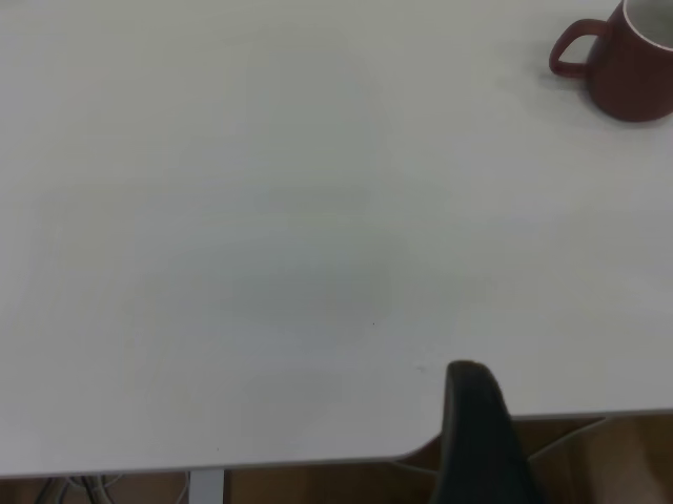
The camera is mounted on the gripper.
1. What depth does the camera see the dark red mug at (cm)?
52.2
